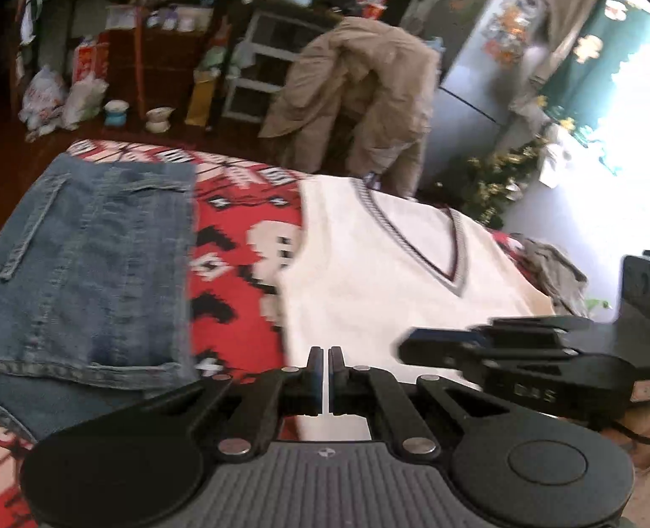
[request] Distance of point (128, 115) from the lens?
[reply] 1.215 metres
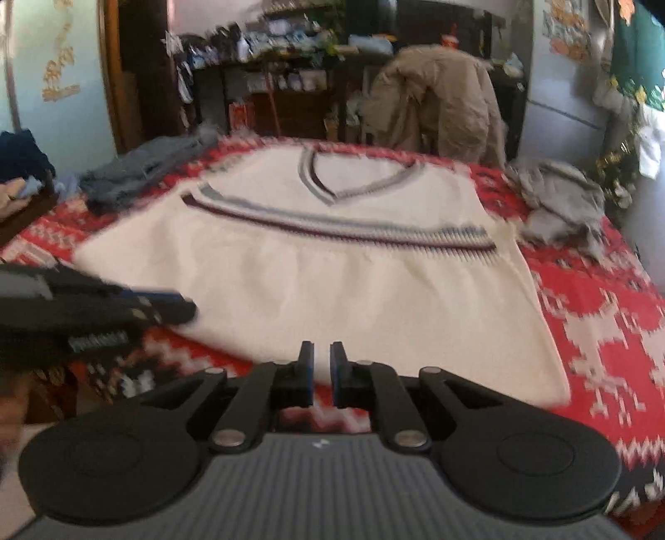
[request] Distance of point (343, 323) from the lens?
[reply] 0.204 metres
